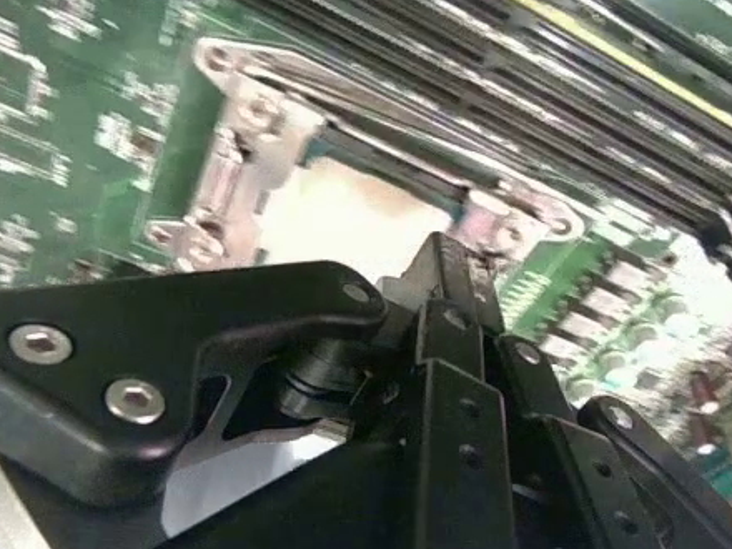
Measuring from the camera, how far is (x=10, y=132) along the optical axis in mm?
175

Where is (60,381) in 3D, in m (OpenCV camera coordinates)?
(-0.032, 0.011, 0.070)

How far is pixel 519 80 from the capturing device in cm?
14.8

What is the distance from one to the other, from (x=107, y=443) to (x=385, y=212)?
11.1 cm

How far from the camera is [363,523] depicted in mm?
73

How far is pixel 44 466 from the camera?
6.9cm

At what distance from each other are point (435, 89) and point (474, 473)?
3.90 inches

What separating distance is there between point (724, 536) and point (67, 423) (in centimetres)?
8.9

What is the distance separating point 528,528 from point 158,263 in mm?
146

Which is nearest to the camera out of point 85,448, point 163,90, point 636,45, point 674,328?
point 85,448

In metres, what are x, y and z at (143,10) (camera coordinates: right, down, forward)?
(-0.049, -0.058, 0.151)

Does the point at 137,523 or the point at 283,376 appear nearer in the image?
the point at 137,523

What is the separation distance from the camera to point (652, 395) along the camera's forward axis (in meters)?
0.21

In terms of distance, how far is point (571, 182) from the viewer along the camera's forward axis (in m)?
0.16

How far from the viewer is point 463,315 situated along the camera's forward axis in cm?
12.3

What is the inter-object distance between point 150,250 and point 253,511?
0.457 ft

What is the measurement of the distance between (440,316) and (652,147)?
7.5 centimetres

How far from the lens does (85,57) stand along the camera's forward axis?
6.27 inches

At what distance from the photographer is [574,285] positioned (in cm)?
18.6

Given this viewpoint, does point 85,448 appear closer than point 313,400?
Yes

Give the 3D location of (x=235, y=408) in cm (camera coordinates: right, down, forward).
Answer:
(-2.0, 2.1, 10.3)

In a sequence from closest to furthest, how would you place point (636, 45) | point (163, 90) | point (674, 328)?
point (636, 45) → point (163, 90) → point (674, 328)
